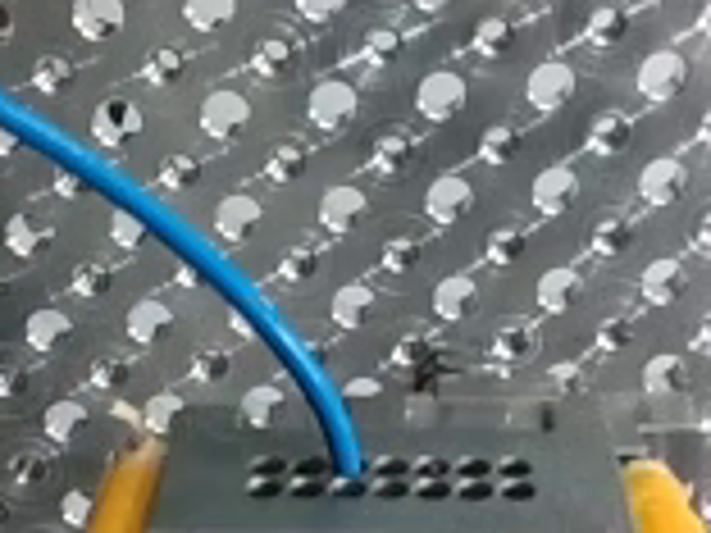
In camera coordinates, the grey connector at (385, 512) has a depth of 12.6 centimeters.
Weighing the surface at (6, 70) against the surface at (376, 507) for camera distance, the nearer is the surface at (376, 507).
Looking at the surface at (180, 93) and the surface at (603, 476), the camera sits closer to the surface at (603, 476).
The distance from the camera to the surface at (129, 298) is 26.7 centimeters.
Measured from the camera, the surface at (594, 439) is 13.4 centimeters away.
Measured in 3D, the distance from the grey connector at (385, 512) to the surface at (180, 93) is 14.2 centimeters.
